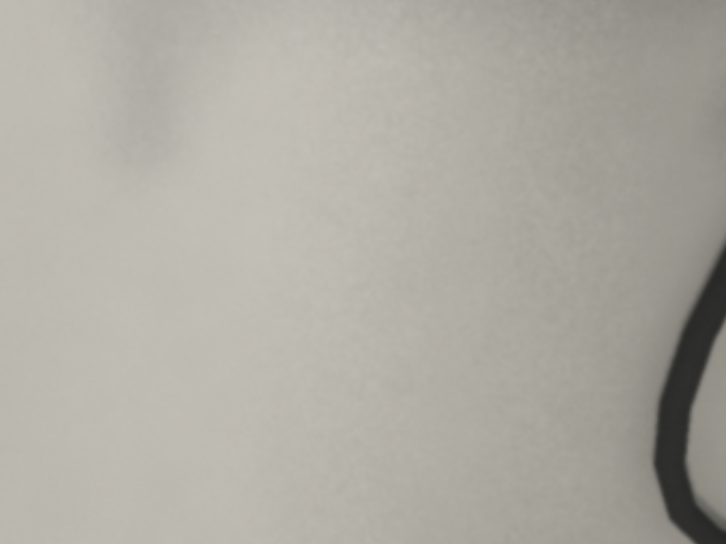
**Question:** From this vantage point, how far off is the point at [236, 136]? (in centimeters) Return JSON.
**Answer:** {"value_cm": 22.4}

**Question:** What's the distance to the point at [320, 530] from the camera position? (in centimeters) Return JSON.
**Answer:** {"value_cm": 24.8}

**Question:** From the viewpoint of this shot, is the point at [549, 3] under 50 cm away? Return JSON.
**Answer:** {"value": true}

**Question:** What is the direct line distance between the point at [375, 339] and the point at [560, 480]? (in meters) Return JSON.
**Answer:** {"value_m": 0.053}

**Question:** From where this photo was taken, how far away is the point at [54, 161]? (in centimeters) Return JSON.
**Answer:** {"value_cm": 22.3}

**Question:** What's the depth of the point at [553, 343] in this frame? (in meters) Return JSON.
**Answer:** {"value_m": 0.239}

